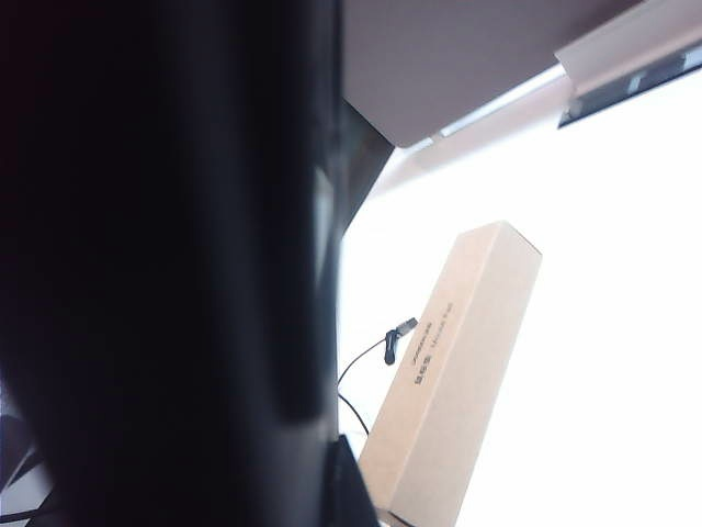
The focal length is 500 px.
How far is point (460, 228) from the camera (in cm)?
70.1
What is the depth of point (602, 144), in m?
0.568
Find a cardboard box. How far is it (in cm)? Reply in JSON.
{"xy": [422, 445], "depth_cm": 40.2}
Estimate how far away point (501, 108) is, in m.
0.855
